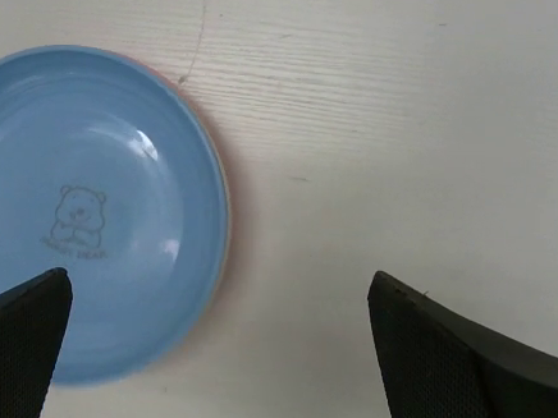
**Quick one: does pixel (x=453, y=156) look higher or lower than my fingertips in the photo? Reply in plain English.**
In the photo, pixel (x=453, y=156) appears higher than the fingertips.

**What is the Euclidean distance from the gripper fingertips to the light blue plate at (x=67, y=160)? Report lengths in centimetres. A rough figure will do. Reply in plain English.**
About 22 cm.

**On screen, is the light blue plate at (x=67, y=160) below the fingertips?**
No.

